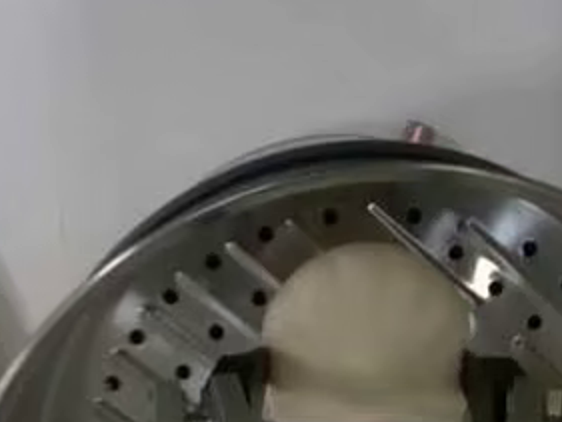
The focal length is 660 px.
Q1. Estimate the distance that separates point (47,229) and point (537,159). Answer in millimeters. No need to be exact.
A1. They're about 315mm apart.

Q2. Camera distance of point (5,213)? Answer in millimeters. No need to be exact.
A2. The depth is 415mm.

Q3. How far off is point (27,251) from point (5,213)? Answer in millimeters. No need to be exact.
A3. I'd say 27mm.

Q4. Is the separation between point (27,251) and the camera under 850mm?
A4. yes

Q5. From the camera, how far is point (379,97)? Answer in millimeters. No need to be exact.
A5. Its depth is about 412mm.

